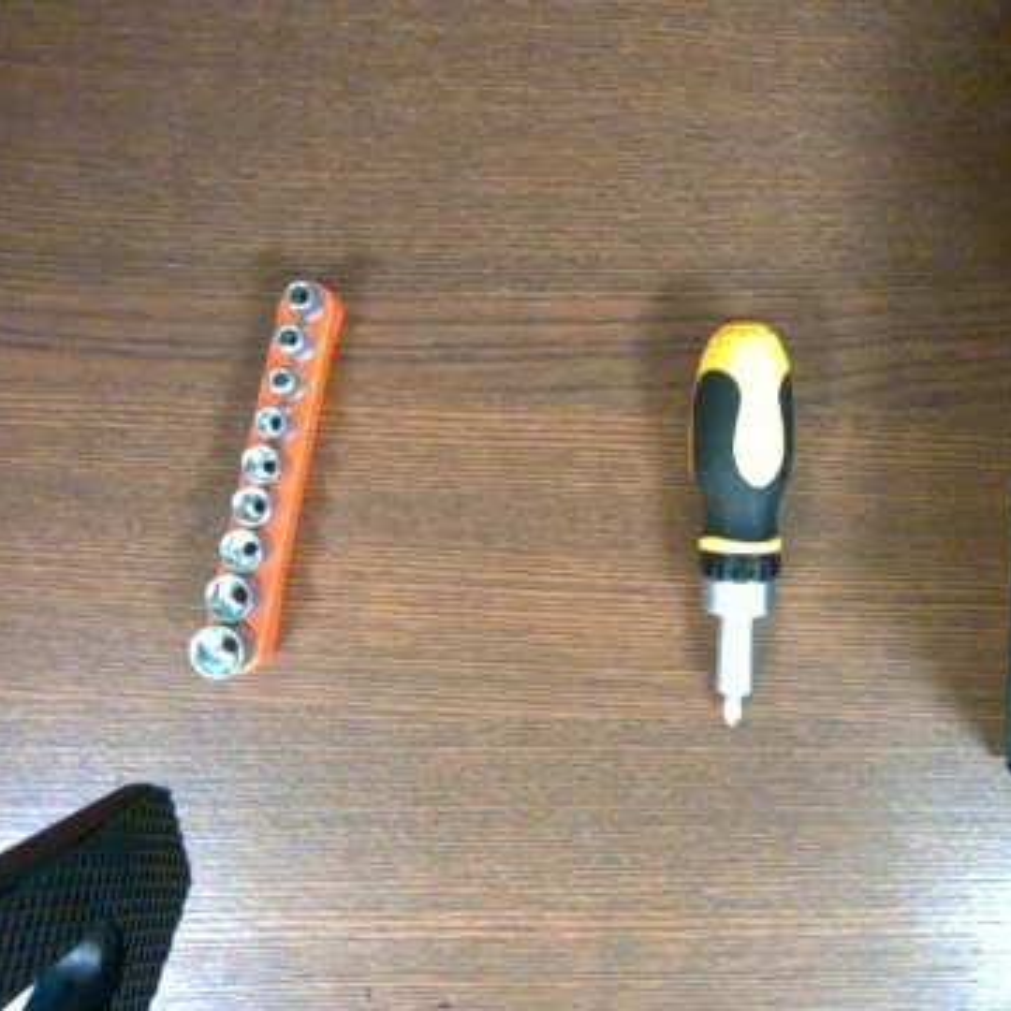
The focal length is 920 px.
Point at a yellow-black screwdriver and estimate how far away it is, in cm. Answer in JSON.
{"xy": [739, 439], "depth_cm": 25.8}
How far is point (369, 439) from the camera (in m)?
0.286
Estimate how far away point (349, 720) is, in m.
0.285
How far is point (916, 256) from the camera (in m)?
0.290
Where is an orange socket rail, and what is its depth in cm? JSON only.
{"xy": [245, 591], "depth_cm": 26.9}
